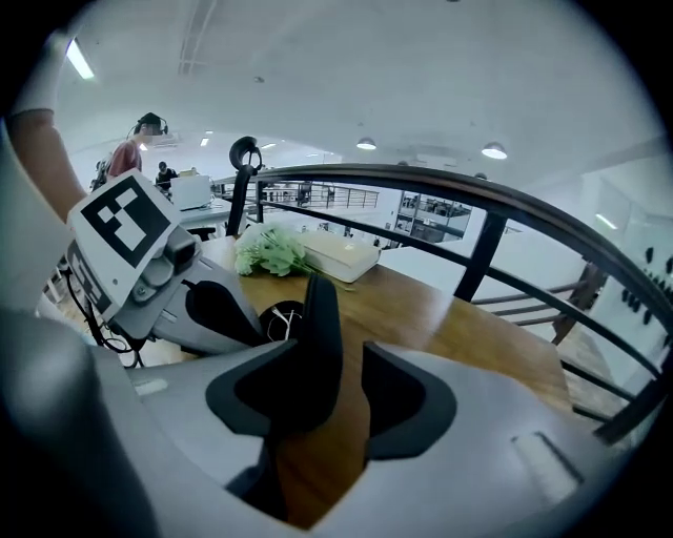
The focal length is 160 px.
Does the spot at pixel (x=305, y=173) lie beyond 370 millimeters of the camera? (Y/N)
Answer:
Y
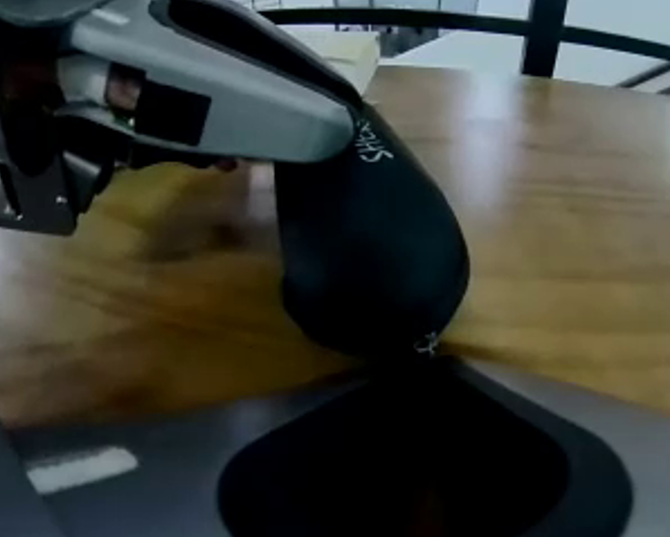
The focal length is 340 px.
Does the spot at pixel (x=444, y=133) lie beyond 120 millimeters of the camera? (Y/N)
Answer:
Y
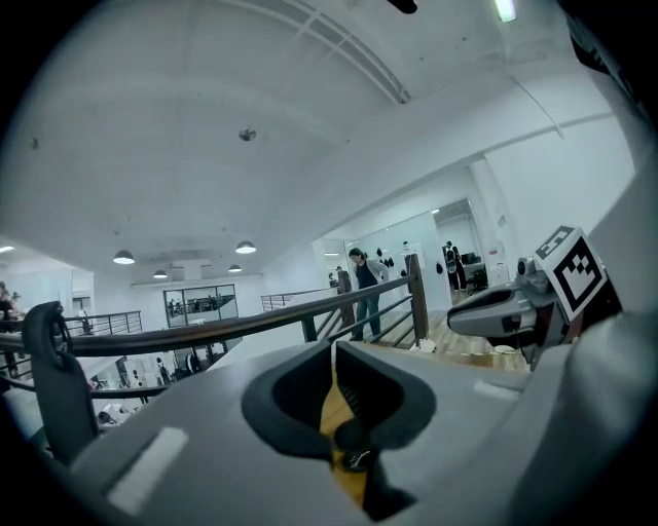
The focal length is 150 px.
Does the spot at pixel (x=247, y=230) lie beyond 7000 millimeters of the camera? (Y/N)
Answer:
N
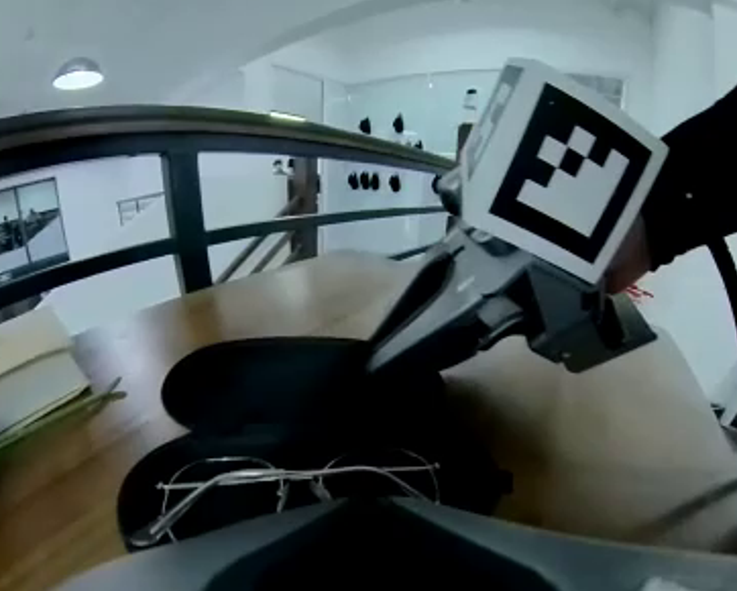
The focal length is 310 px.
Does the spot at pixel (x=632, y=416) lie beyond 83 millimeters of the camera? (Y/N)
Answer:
Y
